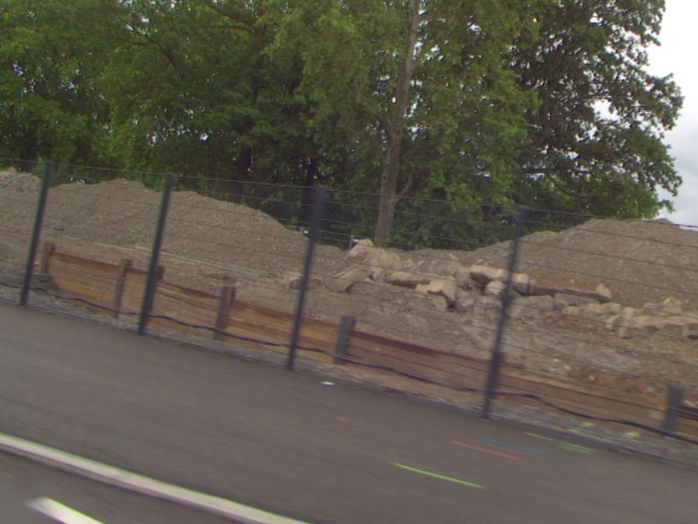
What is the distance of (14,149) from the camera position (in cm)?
8166

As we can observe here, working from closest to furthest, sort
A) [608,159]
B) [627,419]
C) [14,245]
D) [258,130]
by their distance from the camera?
[627,419] < [14,245] < [258,130] < [608,159]

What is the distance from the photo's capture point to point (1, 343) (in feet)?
27.3

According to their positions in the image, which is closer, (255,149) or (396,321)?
(396,321)

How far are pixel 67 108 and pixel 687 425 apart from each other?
81.1 m

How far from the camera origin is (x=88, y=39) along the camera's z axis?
4371 centimetres

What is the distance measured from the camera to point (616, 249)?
2458 cm

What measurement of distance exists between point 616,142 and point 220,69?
23776 millimetres

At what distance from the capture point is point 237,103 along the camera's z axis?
4354 cm

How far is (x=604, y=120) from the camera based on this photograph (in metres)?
42.0

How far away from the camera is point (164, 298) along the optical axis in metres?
15.2

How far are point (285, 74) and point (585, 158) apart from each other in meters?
18.7

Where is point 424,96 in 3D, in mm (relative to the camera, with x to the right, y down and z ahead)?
(3855, -7897, 36993)

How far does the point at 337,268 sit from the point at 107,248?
27.7 ft

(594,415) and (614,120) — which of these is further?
(614,120)

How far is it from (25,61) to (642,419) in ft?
265

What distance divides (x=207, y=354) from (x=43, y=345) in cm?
171

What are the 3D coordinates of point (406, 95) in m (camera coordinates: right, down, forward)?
(2.87, -7.74, 36.21)

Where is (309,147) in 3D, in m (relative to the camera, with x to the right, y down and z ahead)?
(-1.96, -5.91, 40.70)

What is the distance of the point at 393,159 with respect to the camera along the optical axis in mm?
36462

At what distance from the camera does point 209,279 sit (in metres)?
25.2

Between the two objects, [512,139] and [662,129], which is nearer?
[512,139]

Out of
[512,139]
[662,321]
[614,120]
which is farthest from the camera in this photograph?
[614,120]
